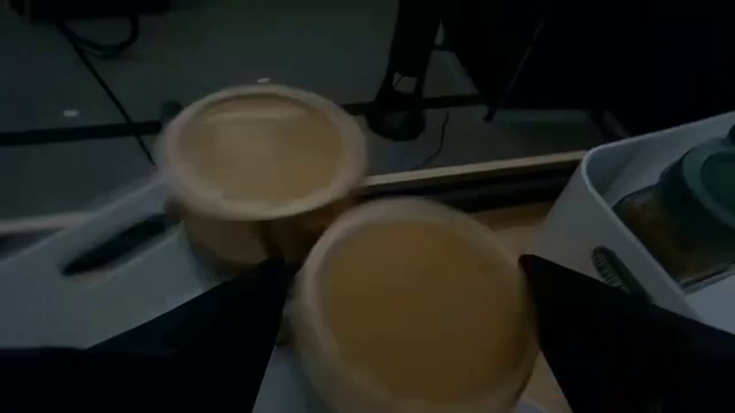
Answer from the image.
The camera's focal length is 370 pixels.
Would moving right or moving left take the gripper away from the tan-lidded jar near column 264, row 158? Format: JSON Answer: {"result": "right"}
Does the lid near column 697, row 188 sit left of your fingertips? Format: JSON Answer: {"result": false}
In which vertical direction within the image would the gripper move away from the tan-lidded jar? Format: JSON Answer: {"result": "down"}
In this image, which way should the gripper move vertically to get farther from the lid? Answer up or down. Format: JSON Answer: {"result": "down"}
